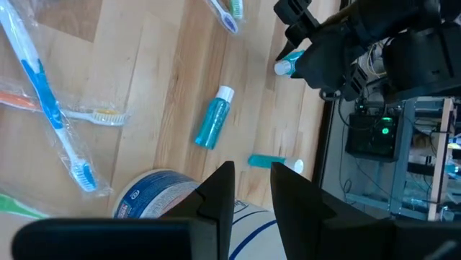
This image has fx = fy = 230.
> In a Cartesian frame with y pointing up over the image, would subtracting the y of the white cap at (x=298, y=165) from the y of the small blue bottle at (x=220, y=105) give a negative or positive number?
positive
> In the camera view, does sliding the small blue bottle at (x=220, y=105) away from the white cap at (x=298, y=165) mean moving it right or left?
left
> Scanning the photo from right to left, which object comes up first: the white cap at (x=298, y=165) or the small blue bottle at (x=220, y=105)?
the white cap
